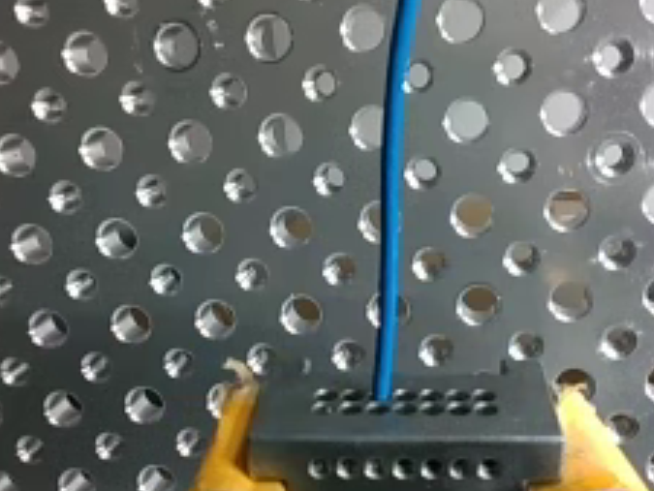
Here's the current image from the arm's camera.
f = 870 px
the dark connector at (405, 440) depth estimate = 118 millimeters
estimated depth of the spot at (332, 477) = 120 millimeters
camera depth of the spot at (332, 97) = 188 millimeters
the spot at (167, 143) depth = 196 millimeters
